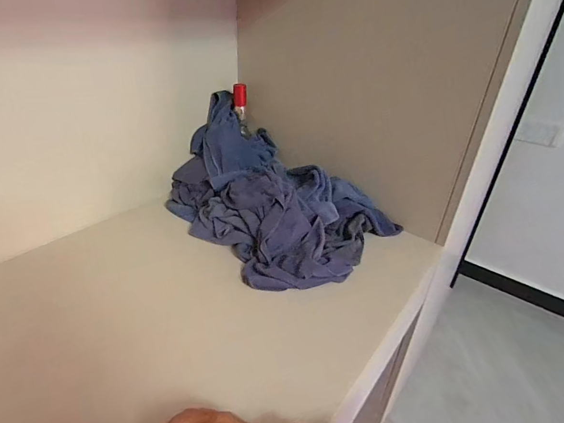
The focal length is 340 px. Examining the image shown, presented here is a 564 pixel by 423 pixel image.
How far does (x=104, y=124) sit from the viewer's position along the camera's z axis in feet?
2.488

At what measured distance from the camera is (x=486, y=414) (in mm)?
1324

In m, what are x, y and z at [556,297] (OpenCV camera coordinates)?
(1.119, 0.351, 1.447)

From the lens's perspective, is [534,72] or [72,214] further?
[534,72]

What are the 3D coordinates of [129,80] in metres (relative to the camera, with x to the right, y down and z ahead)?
(-0.345, -0.297, 0.763)

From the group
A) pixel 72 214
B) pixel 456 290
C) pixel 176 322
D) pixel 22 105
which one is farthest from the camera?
pixel 456 290

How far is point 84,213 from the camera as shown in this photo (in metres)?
0.746

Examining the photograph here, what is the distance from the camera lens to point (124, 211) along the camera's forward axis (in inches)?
30.87

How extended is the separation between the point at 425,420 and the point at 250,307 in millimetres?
813

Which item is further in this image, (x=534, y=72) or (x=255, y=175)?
(x=534, y=72)

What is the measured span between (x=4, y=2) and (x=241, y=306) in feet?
2.535

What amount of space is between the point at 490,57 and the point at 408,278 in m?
0.458

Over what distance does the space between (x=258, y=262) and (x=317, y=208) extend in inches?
6.25

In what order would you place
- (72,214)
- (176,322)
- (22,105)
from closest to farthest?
(22,105)
(72,214)
(176,322)

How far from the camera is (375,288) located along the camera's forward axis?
82.8cm

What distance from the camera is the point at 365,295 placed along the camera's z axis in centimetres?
84.2

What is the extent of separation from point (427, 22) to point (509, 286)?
1334 millimetres

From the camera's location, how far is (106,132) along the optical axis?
30.04 inches

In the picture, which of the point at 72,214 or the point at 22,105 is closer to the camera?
the point at 22,105

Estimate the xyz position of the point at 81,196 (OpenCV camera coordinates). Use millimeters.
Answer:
(-440, -34, 745)

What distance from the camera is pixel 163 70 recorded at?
2.569ft

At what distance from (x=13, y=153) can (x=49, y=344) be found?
0.378 meters

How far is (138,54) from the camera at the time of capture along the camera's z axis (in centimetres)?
75.1
